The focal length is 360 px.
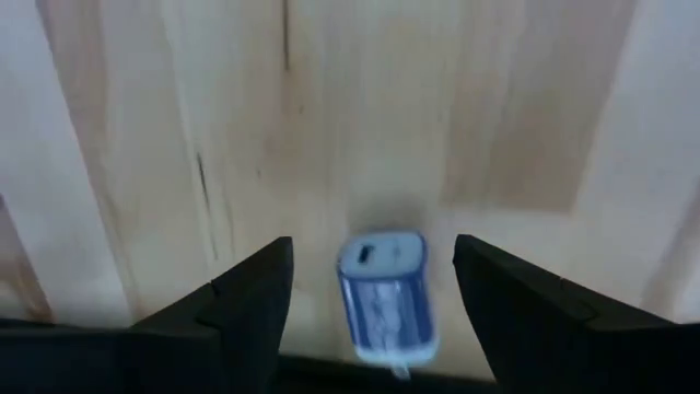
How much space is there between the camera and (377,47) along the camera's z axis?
12.1 cm

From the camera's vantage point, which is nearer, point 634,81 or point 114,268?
point 634,81

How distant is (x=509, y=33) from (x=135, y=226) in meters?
0.18

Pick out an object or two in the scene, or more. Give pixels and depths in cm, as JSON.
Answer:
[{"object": "small blue-and-white rectangular block", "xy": [385, 294], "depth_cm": 12.9}, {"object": "pale wooden tabletop", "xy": [525, 99], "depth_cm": 12.0}]

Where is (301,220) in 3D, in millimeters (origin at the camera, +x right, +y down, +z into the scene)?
(-20, 11, 157)

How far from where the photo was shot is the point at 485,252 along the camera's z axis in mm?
93

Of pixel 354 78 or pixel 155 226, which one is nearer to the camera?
pixel 354 78

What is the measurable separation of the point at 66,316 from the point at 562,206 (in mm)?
272

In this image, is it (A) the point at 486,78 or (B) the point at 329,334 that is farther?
(B) the point at 329,334

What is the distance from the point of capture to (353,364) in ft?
0.63

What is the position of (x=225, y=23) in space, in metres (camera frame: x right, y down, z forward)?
(-0.043, -0.060, 0.125)

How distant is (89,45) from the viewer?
0.448 ft

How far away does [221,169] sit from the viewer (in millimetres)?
152

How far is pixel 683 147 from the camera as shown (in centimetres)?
11.9

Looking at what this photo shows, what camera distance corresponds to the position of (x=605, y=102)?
0.383 ft

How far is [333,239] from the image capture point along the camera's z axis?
158mm

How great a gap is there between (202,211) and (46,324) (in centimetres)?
15.1

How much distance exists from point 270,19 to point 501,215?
0.11 metres
